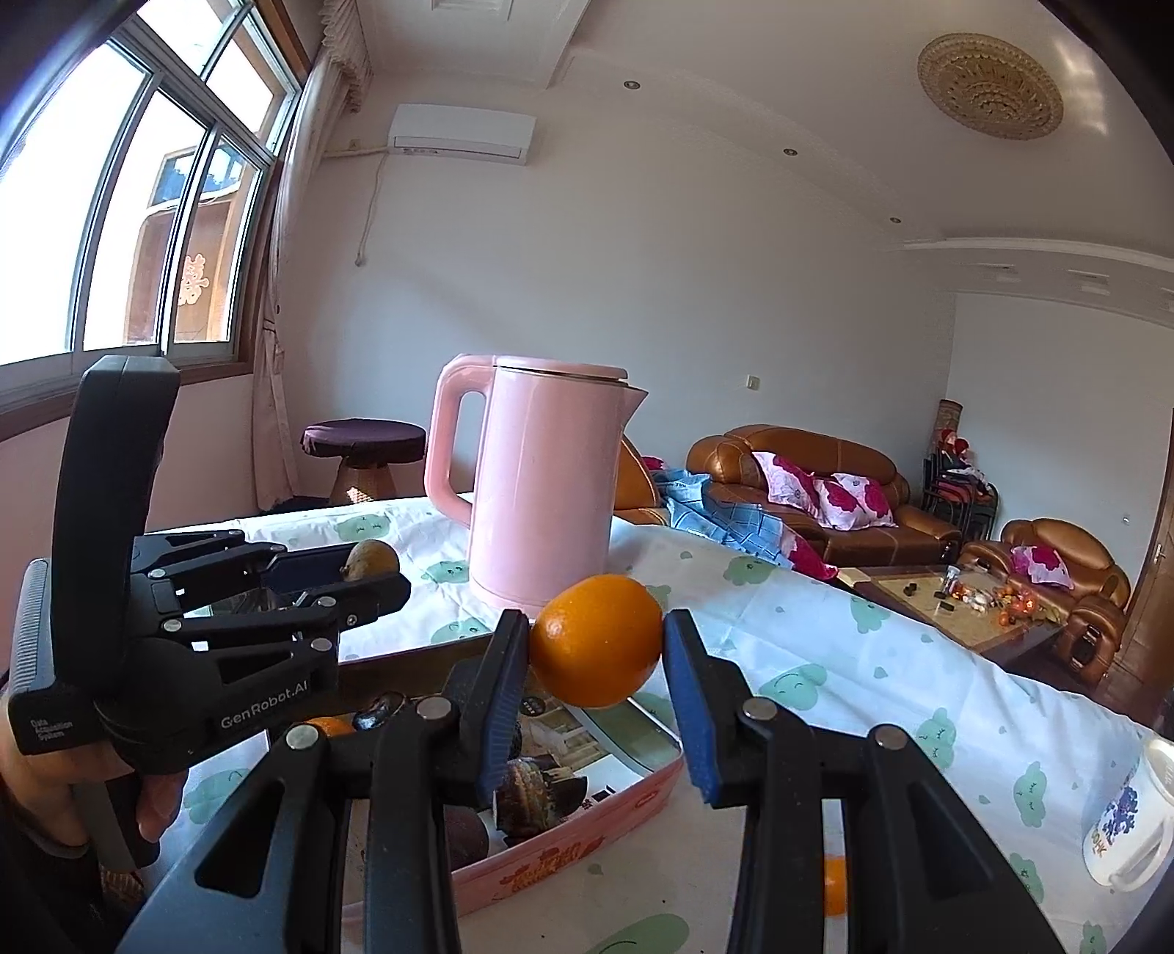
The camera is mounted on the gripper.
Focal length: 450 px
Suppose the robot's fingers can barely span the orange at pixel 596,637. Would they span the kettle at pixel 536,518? no
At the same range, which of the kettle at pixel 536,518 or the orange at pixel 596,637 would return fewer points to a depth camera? the orange
